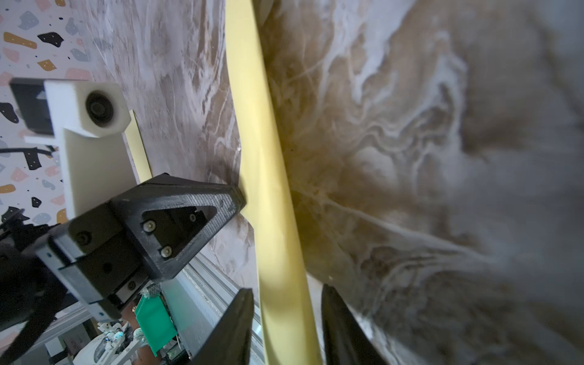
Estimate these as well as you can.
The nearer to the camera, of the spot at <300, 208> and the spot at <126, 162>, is the spot at <300, 208>.
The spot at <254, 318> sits 7.5 inches from the camera.
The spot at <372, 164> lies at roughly 3.0 inches from the camera.
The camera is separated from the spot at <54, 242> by 4.8 inches.
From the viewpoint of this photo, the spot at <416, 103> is 2.4 inches away.
